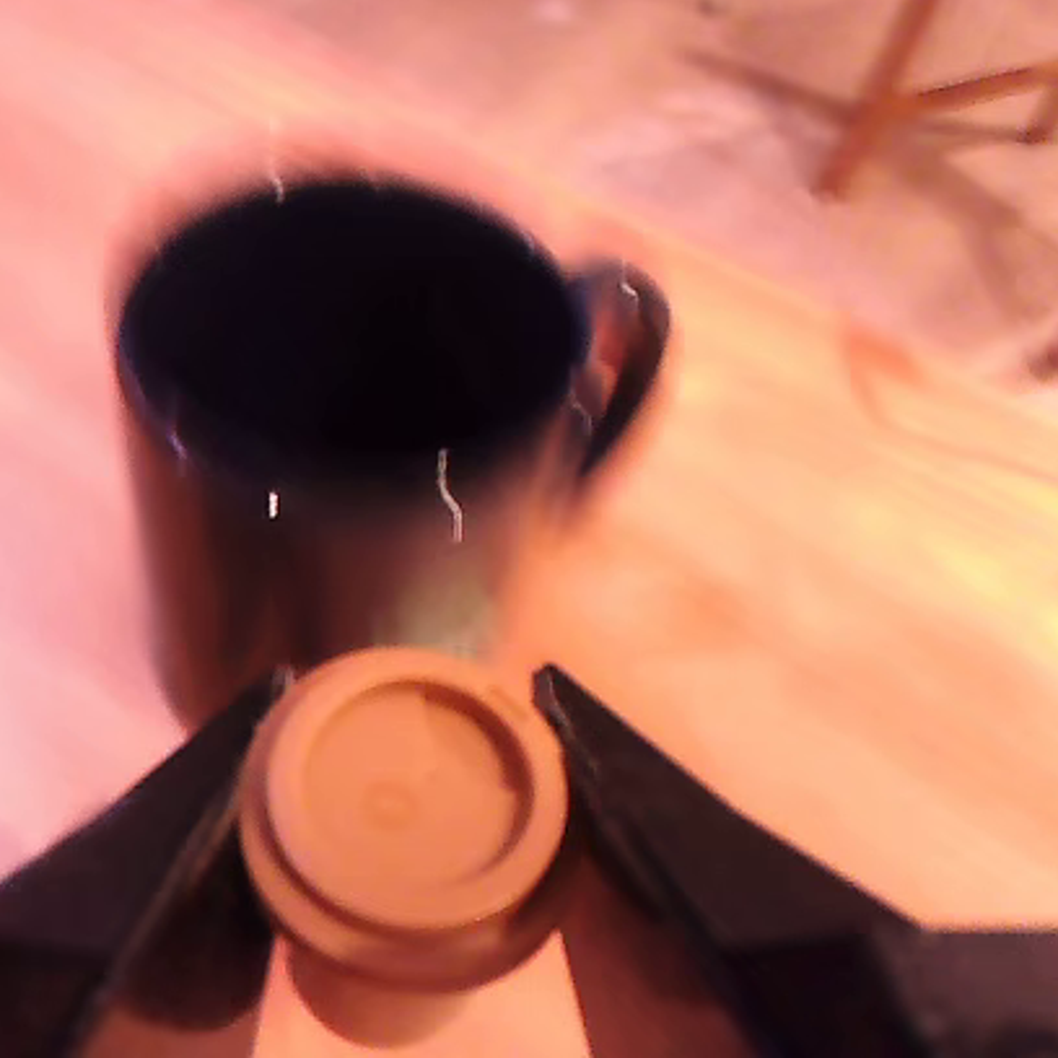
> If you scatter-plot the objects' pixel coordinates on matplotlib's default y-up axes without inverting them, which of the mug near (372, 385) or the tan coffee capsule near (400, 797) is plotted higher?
the tan coffee capsule
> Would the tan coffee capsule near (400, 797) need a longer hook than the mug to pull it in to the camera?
no
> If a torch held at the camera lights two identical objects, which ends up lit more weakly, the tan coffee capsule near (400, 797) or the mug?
the mug
